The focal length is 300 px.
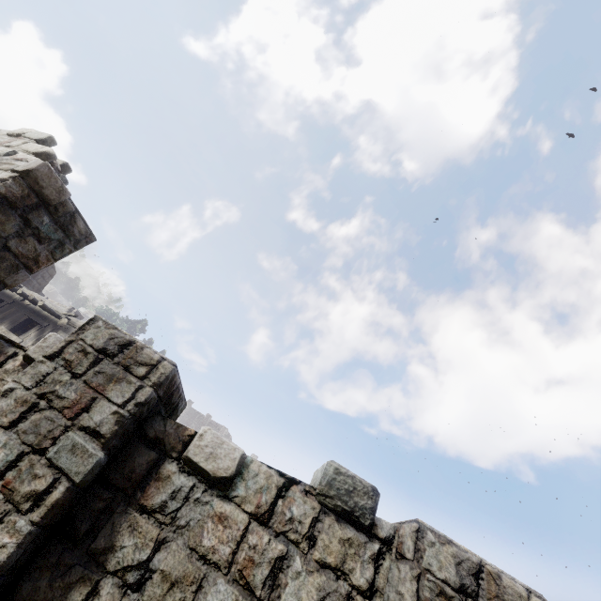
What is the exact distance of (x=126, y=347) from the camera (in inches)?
139

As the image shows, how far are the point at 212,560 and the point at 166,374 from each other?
1.83m

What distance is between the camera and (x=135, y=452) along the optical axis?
127 inches

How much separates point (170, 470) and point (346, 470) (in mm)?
1914

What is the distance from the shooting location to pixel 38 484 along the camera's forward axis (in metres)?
2.60

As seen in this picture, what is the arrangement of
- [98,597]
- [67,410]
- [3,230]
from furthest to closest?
1. [3,230]
2. [67,410]
3. [98,597]

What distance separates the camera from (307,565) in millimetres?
2879

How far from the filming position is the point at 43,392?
3.07m

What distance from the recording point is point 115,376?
10.8ft

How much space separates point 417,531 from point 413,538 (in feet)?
0.24

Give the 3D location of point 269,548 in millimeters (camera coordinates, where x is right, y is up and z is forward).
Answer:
(-296, -2405, 2910)

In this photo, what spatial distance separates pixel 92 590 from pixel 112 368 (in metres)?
1.90

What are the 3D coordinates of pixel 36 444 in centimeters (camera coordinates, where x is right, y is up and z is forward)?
(-244, -133, 278)

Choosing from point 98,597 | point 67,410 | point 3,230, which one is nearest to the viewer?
point 98,597

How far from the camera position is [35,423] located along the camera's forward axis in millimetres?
2887

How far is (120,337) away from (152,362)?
533 millimetres

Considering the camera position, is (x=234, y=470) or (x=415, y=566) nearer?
(x=415, y=566)

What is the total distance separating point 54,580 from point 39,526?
508 millimetres

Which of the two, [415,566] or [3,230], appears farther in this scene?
[3,230]

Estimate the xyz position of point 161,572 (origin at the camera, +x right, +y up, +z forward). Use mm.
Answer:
(-1233, -2421, 2676)

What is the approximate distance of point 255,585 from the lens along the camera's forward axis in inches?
107

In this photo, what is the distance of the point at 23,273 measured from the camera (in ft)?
14.6
